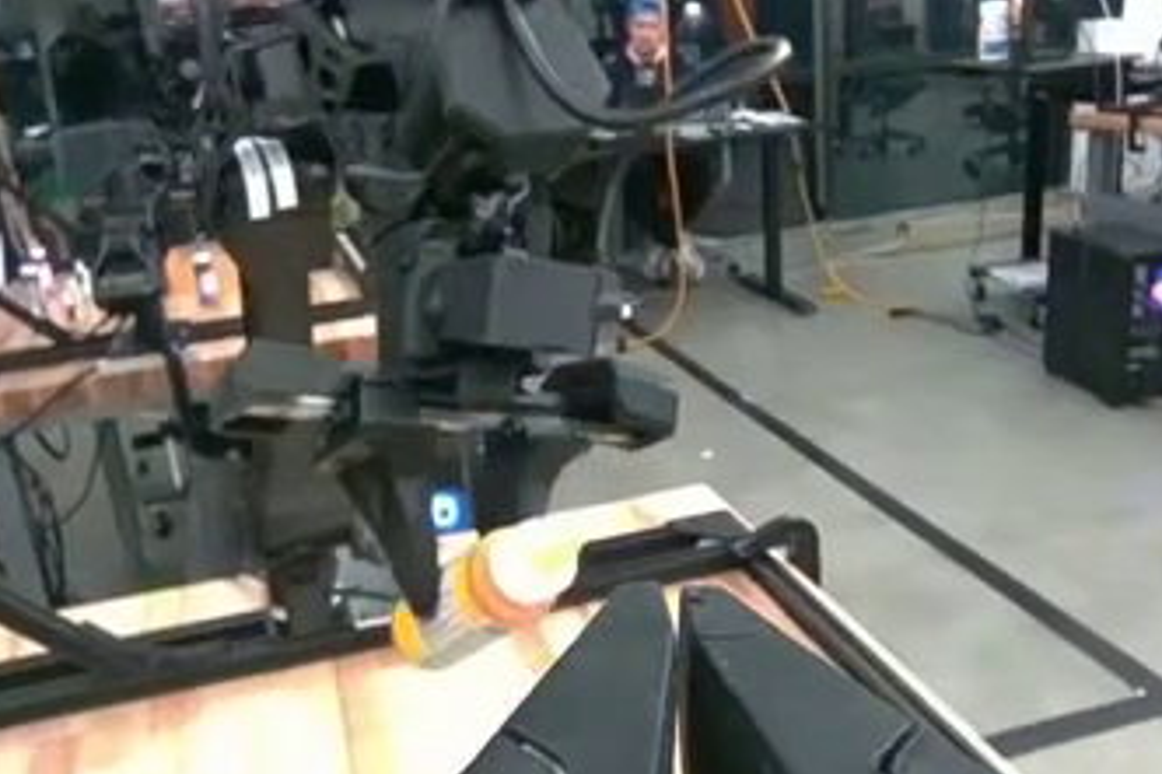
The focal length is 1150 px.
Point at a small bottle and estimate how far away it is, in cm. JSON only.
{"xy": [505, 579], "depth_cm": 43.6}
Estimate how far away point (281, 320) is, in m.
0.747
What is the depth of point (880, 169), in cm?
521.2
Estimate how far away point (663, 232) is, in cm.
510.9
